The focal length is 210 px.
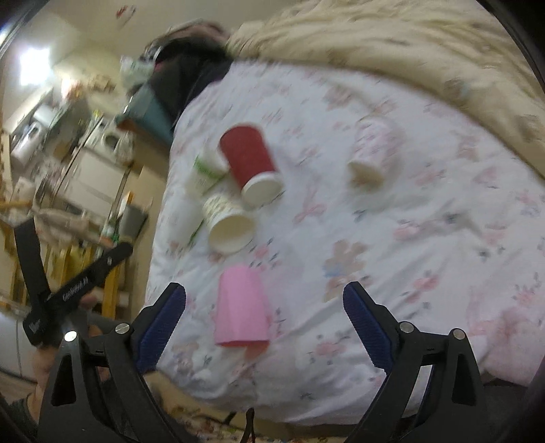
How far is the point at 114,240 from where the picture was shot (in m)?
1.658

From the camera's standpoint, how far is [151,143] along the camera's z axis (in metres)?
0.567

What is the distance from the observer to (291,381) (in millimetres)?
189

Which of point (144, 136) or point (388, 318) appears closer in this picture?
point (388, 318)

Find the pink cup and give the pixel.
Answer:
[240, 306]

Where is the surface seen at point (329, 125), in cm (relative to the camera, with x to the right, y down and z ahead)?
(11.6, -18.0, 33.1)

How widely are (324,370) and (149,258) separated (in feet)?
4.640

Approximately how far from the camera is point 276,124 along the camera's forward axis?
1.309 feet

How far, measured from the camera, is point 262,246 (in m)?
0.304

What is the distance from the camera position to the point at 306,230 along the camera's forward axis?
10.94 inches

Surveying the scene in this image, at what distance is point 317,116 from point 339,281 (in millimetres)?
306

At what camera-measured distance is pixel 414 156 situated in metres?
0.225

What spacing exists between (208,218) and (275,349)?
198 millimetres

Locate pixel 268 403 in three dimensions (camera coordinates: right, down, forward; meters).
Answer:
(0.006, 0.223, 0.196)

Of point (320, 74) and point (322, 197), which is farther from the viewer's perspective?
point (320, 74)

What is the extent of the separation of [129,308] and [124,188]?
1.668 m

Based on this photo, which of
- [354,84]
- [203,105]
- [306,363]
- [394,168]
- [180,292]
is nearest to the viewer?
[180,292]

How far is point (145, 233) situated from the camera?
1440 mm
